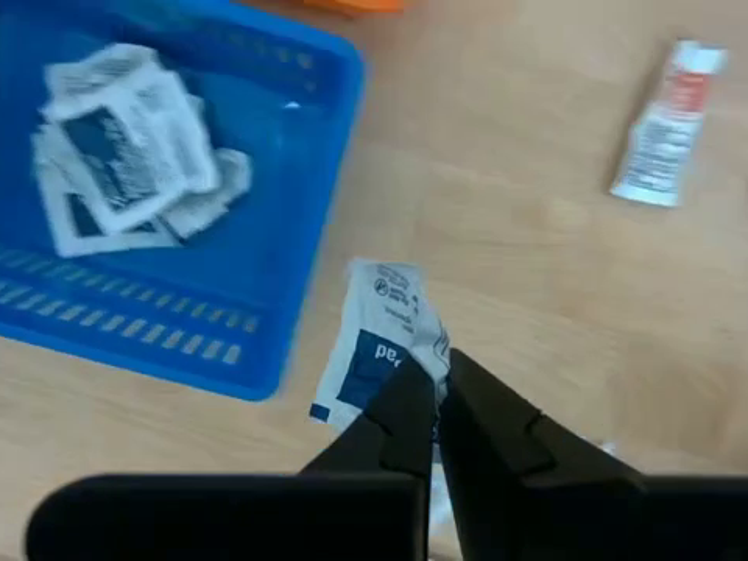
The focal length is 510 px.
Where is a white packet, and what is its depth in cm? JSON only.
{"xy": [667, 127], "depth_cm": 20.1}
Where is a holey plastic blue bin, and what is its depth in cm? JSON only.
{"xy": [179, 314], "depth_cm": 19.2}
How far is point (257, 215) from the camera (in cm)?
20.4
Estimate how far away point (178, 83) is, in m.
0.18
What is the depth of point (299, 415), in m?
0.23
